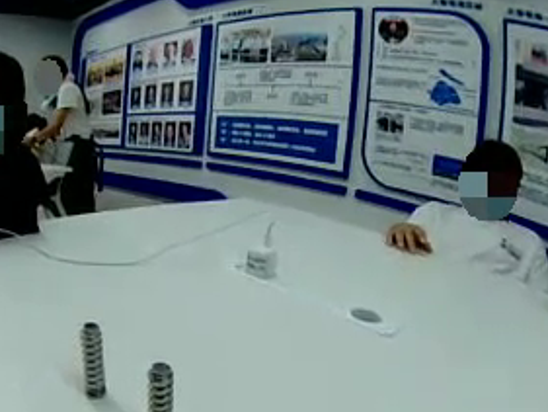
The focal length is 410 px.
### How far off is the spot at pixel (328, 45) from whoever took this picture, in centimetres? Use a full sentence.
From where the picture was taken, the spot at pixel (328, 45) is about 243.0 cm away.

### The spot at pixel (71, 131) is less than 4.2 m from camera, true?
Yes

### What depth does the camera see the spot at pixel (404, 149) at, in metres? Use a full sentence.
Along the camera's viewing axis, the spot at pixel (404, 149) is 2.203 m out.

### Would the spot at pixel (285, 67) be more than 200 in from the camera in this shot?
No

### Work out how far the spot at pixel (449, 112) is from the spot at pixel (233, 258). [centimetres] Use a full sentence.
The spot at pixel (449, 112) and the spot at pixel (233, 258) sit about 180.8 cm from each other.

